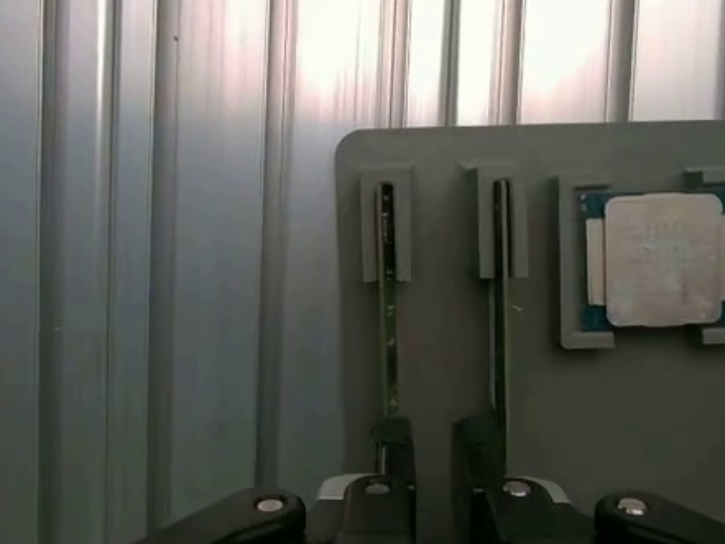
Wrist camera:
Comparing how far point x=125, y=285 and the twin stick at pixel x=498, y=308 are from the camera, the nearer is the twin stick at pixel x=498, y=308.
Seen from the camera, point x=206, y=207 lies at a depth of 23 centimeters.
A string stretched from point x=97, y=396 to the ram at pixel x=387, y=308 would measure 11 centimeters.
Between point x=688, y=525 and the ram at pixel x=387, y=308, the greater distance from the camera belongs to the ram at pixel x=387, y=308.
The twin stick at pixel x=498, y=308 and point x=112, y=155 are 14 centimeters apart.
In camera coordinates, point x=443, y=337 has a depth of 22 centimeters.
